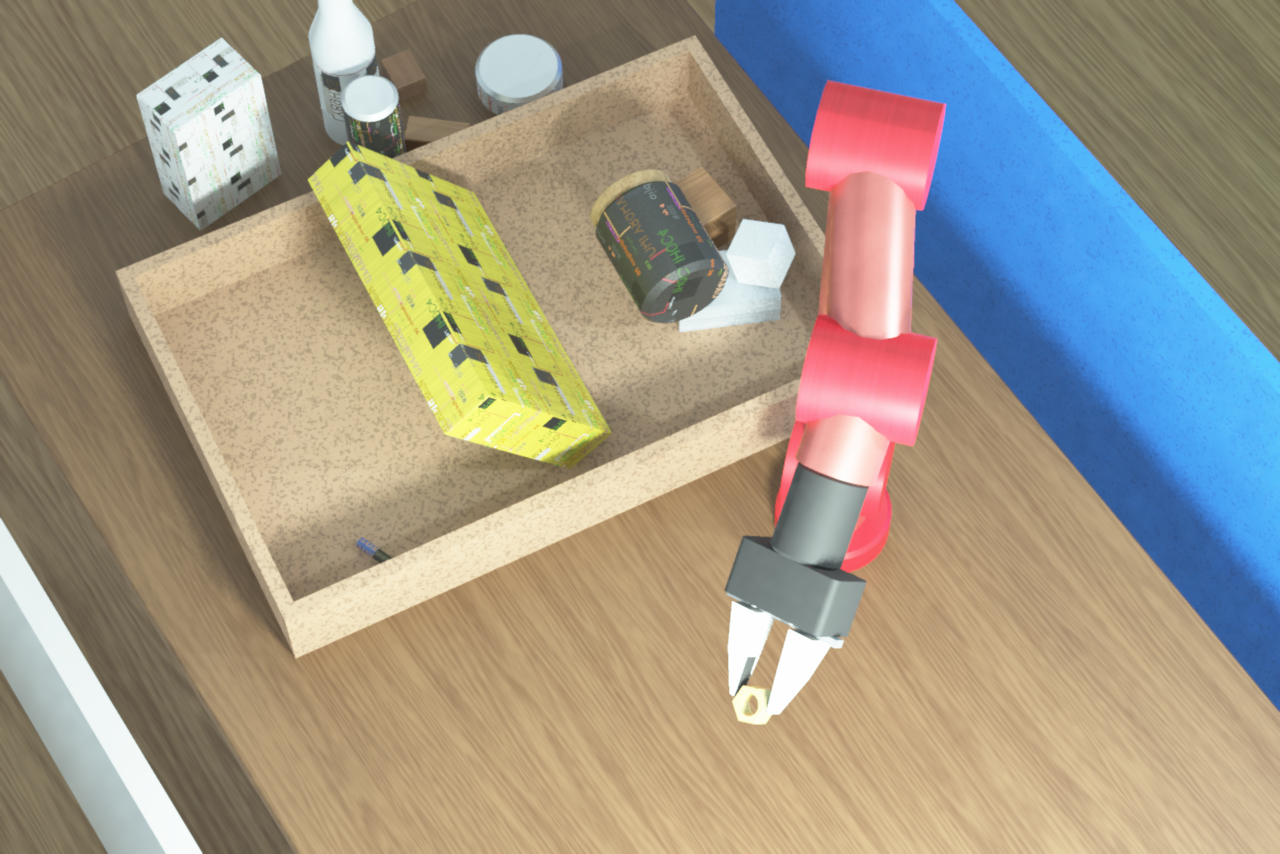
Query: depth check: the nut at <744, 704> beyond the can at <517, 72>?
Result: no
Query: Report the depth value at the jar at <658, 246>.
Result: 2.45 m
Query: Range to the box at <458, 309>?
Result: 2.38 m
